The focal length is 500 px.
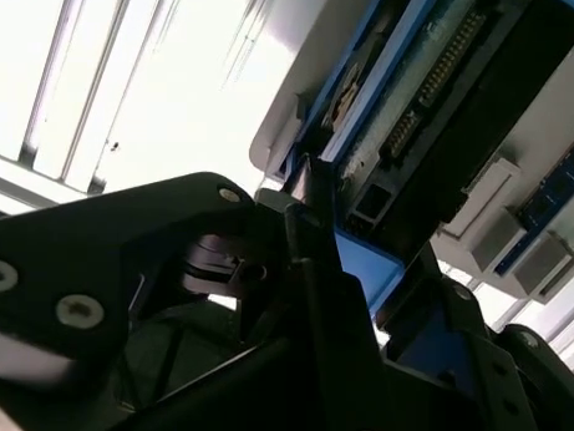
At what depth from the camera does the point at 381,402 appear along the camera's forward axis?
6.9 centimetres

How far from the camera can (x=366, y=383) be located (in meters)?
0.072

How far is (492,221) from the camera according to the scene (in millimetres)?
287

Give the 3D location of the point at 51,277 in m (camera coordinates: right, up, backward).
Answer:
(-0.033, -0.009, -0.071)

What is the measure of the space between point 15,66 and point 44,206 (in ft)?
0.265

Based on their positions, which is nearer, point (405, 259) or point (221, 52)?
point (405, 259)

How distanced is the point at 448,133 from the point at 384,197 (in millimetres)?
22

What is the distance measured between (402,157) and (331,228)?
2.5 centimetres

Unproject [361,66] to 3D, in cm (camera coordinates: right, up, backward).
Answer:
(2.7, 5.4, -18.0)

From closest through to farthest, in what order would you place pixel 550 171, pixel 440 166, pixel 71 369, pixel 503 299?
pixel 71 369
pixel 440 166
pixel 550 171
pixel 503 299

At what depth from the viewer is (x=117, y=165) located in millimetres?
294

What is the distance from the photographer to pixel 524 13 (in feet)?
0.327

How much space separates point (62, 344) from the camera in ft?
0.206

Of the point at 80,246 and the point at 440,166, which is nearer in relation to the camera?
the point at 80,246

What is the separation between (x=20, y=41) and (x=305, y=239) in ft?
0.752

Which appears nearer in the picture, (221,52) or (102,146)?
(221,52)

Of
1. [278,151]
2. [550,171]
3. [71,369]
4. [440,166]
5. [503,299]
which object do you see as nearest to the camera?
[71,369]

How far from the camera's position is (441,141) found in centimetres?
11.3

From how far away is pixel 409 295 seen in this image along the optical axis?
0.129 metres

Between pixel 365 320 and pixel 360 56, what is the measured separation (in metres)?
0.131

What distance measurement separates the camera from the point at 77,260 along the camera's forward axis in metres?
0.076

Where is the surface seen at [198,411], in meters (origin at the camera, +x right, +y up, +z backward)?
(-0.012, -0.027, -0.067)

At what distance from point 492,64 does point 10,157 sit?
276mm
